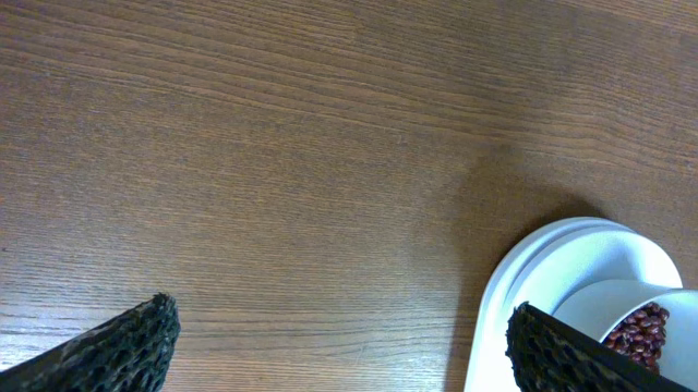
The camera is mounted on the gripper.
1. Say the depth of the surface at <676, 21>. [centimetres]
26.7 centimetres
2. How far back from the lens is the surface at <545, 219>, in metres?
0.273 metres
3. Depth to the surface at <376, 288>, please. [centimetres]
25.9 centimetres
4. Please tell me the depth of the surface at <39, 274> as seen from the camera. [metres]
0.221 metres
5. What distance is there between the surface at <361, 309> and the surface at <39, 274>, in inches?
8.3 inches
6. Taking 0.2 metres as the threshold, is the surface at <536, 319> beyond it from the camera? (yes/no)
no
